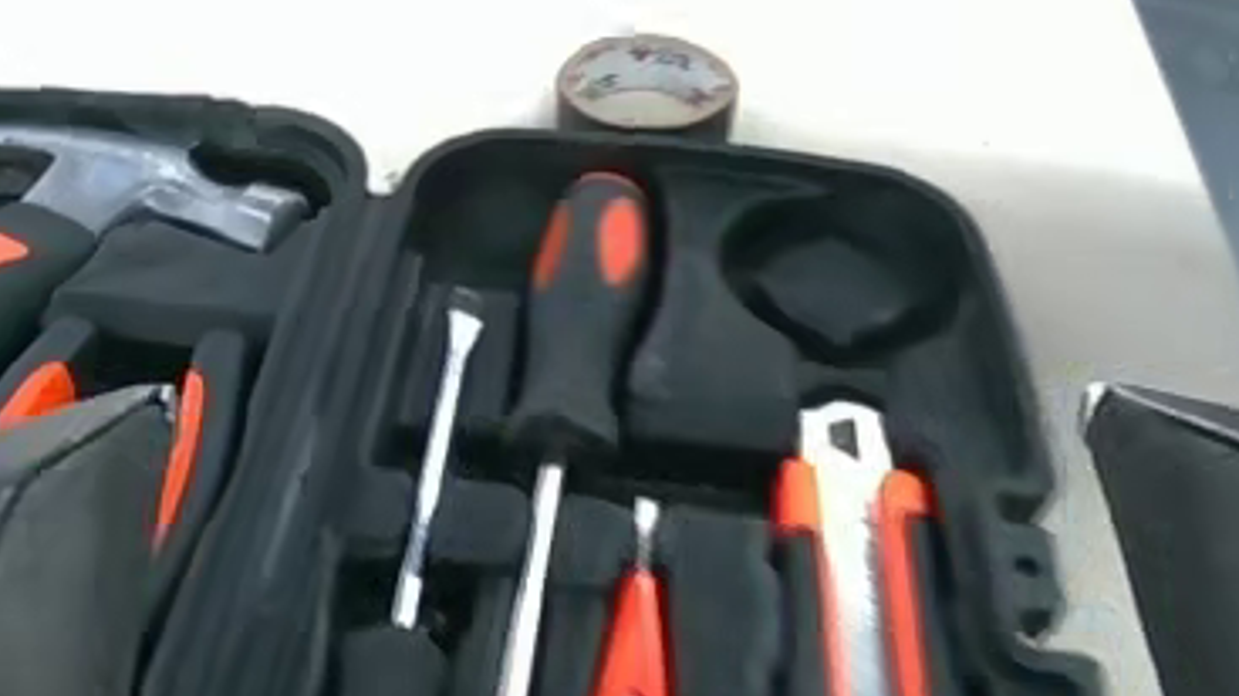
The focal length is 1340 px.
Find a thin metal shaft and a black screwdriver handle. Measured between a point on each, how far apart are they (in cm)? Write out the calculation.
Thin metal shaft: pixel (464, 326), depth: about 30.0 cm
Black screwdriver handle: pixel (589, 261), depth: about 30.4 cm
Gap across the image: about 3.2 cm
Depth gap = 30.4 - 30.0 = 0.4 cm
Distance = sqrt(gap across the image^2 + depth gap^2) = sqrt(3.2^2 + 0.4^2) = 3.2 cm
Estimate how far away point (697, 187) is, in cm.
33.4
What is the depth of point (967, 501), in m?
0.259
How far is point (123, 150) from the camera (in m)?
0.333
